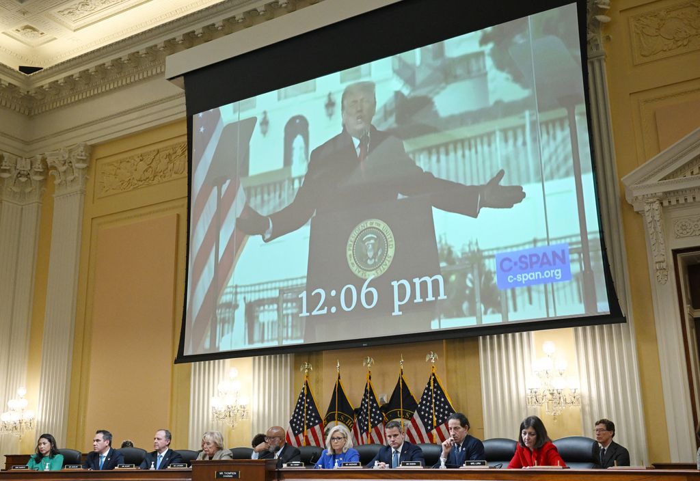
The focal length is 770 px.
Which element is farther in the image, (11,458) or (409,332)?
(11,458)

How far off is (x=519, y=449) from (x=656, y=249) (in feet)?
9.03

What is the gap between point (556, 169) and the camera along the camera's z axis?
24.3 ft

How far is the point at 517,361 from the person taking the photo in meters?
7.87

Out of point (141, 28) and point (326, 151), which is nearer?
point (326, 151)

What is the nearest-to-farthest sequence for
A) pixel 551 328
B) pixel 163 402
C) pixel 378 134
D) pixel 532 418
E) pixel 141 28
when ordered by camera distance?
pixel 532 418, pixel 551 328, pixel 378 134, pixel 163 402, pixel 141 28

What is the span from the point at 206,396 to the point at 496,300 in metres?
4.31

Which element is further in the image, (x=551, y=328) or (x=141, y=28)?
(x=141, y=28)

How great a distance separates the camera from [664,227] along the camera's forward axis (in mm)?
7457

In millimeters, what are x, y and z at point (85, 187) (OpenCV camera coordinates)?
(-4206, -841, 12148)

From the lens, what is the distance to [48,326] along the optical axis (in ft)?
38.2

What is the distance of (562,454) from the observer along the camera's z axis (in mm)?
6609

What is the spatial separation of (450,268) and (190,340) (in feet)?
11.5

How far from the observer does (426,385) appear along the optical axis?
827cm

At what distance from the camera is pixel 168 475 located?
20.1 ft

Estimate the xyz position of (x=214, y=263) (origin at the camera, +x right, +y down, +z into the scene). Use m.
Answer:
(-1.67, 0.28, 9.41)

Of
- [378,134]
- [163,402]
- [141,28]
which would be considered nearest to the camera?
[378,134]

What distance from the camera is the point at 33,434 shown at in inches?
445

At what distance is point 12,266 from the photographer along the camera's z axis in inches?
483

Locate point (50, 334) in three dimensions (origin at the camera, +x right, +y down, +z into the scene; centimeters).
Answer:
(-452, 142, 1157)

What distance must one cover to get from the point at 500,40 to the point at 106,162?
6.84m

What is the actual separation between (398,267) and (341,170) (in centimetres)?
144

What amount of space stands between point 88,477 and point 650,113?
6.49m
